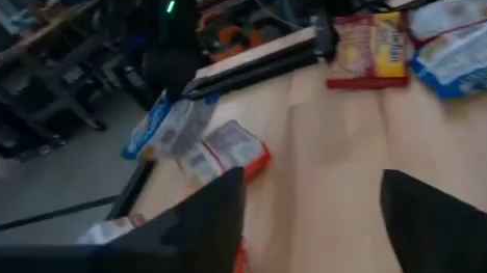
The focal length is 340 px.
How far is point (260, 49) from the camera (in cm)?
77.0
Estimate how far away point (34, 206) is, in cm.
258.0
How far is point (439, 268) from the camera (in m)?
0.074
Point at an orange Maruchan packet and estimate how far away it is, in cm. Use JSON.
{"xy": [367, 66], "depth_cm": 47.8}
